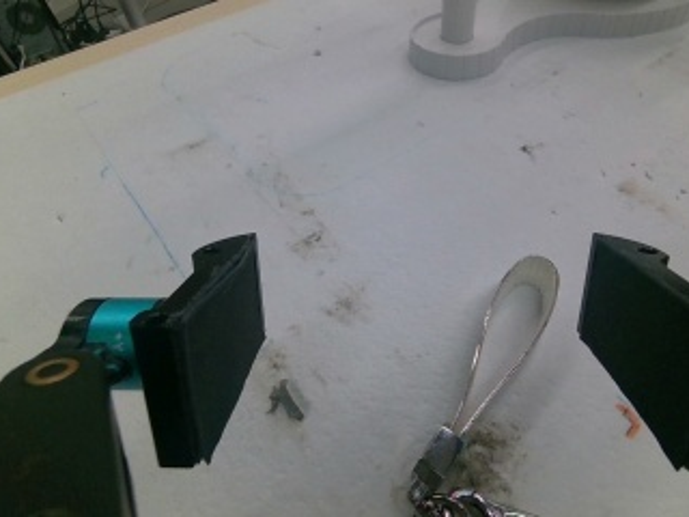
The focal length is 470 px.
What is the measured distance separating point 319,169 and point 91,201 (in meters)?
0.114

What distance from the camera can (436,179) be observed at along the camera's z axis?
22.6 cm

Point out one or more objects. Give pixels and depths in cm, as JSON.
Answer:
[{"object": "key strap", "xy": [507, 332], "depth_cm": 17.1}]

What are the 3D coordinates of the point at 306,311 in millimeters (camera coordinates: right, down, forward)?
(-14, 21, 188)

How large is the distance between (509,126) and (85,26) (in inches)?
74.46

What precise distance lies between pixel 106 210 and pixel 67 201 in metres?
0.024

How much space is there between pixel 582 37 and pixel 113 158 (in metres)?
0.295

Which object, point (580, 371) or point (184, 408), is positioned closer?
point (184, 408)

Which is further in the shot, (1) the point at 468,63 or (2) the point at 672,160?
(1) the point at 468,63

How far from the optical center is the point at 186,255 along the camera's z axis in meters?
0.213

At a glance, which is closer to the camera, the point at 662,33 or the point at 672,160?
the point at 672,160

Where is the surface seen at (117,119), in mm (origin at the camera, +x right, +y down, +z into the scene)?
(-132, -81, 284)

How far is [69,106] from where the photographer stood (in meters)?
0.297

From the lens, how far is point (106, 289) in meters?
0.206

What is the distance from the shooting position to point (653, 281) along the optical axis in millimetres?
78

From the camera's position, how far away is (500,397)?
15.7 cm

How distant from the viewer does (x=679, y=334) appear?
7.2 centimetres

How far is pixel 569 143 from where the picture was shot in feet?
0.759
